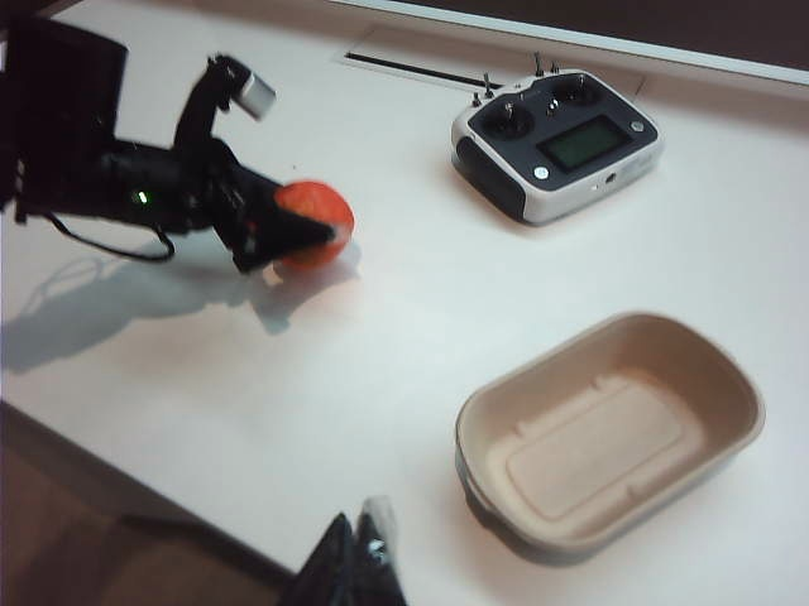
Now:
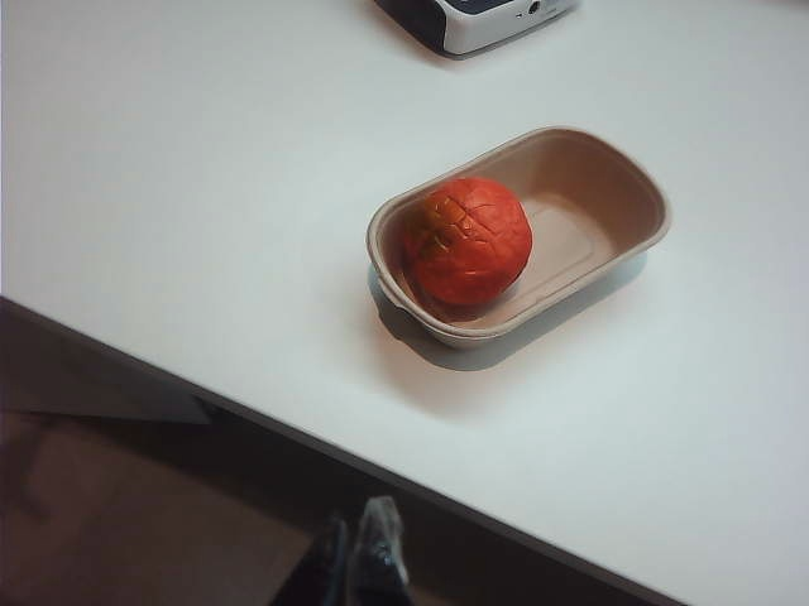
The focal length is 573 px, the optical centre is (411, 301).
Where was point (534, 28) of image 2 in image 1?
[611, 191]
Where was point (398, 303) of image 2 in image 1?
[489, 508]
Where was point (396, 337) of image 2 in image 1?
[483, 526]
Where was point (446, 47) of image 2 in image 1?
[526, 218]
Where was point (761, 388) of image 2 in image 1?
out of view
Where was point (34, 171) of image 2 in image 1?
[160, 346]
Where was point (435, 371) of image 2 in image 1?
[525, 569]
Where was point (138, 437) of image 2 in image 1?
[222, 548]
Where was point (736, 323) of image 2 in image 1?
out of view
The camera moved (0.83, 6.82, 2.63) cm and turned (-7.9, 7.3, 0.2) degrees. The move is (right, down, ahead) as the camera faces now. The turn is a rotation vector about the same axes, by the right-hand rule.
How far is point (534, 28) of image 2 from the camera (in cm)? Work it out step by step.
Match in image 1: (611, 191)
Lens distortion: small
With the camera's turn undone = (611, 191) rotated by (7.9, -7.3, -0.2) degrees = (537, 111)
Disparity in y = 111 - 28 = 83 px
Pixels from centre = 111 - 301 = -190 px
Depth = (focal length · move down - pixels from centre · move ahead) / disparity = (573 · 6.82 - (-190) · 2.63) / 83 = (3907.86 - (-499.7)) / 83 = 4407.56 / 83 = 53.1 cm
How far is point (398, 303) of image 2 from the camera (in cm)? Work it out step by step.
Match in image 1: (489, 508)
Lens distortion: small
With the camera's turn undone = (489, 508) rotated by (7.9, -7.3, -0.2) degrees = (414, 421)
Disparity in y = 421 - 303 = 118 px
Pixels from centre = 421 - 301 = 120 px
Depth = (focal length · move down - pixels from centre · move ahead) / disparity = (573 · 6.82 - 120 · 2.63) / 118 = (3907.86 - 315.6) / 118 = 3592.26 / 118 = 30.4 cm
